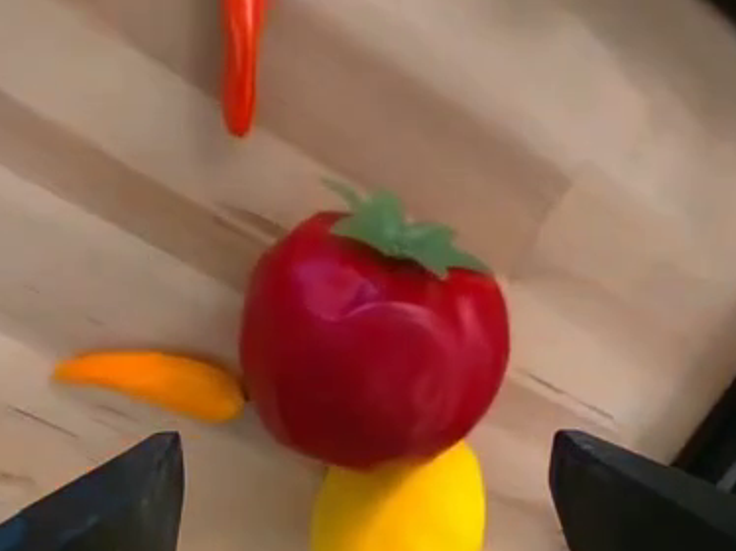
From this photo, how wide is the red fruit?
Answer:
~64 mm
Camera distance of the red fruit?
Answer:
~141 mm
